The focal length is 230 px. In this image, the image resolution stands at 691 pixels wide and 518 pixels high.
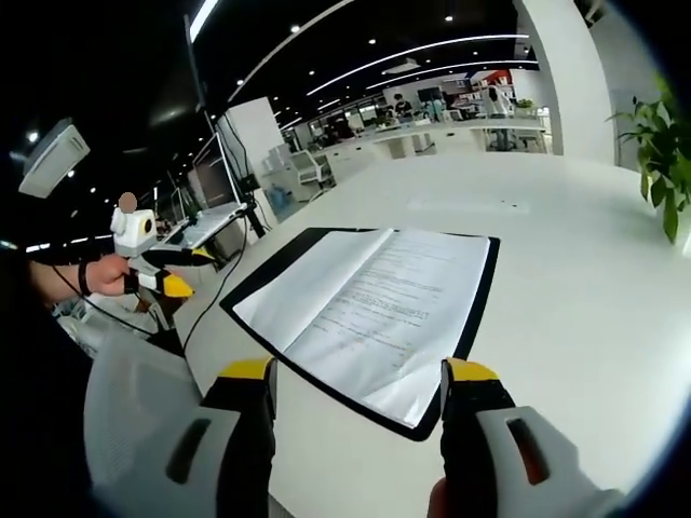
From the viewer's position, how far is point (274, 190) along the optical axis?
3941 millimetres

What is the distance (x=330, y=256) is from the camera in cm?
44.7

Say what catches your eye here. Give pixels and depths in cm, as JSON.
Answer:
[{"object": "folder", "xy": [263, 284], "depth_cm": 44.7}]

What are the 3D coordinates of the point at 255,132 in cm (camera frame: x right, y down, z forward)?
(-199.6, -266.6, 373.6)

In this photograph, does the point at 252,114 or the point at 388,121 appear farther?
the point at 388,121

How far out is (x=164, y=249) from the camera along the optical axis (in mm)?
288

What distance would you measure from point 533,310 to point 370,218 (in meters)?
0.414

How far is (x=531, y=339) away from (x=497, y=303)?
0.065m

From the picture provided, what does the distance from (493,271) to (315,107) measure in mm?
5903

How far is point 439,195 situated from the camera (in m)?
0.533

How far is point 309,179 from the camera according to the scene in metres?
3.214

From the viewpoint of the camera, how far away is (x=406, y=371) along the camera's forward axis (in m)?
0.195

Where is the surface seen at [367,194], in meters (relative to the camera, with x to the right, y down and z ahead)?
(0.043, -0.222, 0.706)

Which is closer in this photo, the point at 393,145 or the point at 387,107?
the point at 393,145

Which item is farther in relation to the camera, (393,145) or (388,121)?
(388,121)

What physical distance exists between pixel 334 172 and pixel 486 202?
111.32 inches

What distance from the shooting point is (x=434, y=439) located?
0.140m

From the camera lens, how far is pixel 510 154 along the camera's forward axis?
0.698 metres
